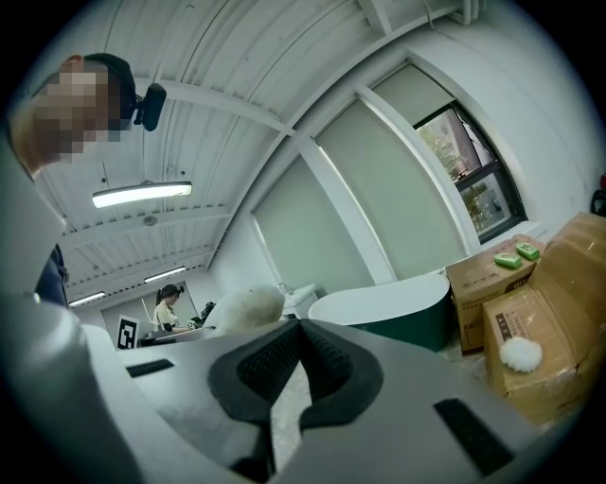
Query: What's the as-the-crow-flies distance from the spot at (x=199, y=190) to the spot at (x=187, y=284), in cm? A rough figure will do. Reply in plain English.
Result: The straight-line distance between the spot at (x=199, y=190) and the spot at (x=187, y=284) is 351 centimeters.
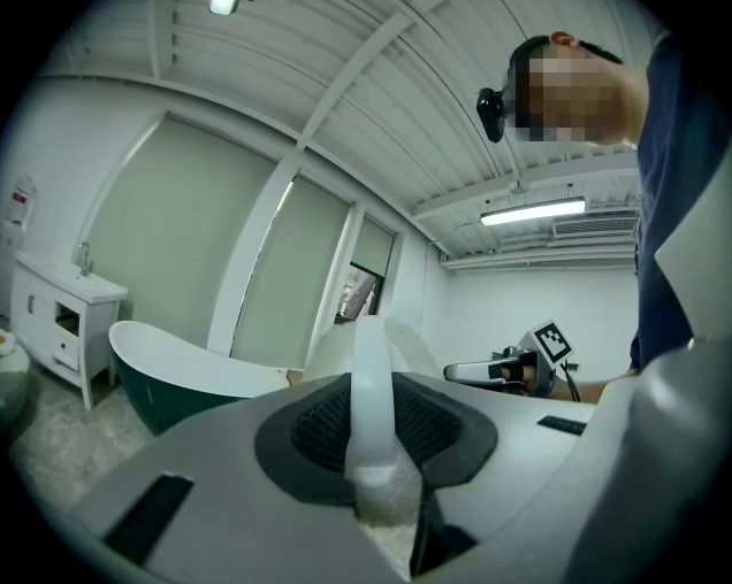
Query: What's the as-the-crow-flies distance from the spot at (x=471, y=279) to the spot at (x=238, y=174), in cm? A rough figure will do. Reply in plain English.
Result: The straight-line distance between the spot at (x=471, y=279) and the spot at (x=238, y=174) is 375 centimeters.
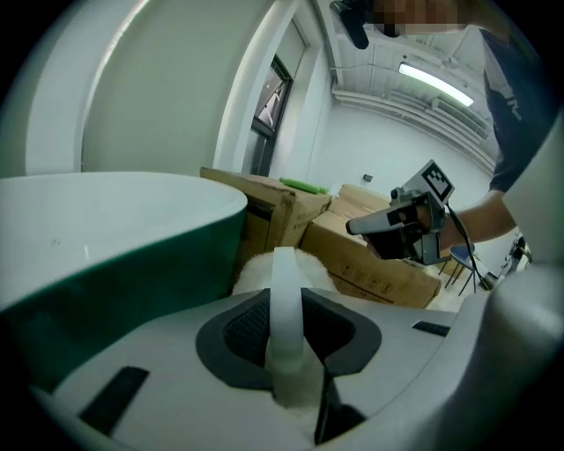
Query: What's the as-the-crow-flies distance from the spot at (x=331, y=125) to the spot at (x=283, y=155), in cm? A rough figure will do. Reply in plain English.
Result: The straight-line distance between the spot at (x=331, y=125) and the spot at (x=283, y=155) is 188 centimeters.
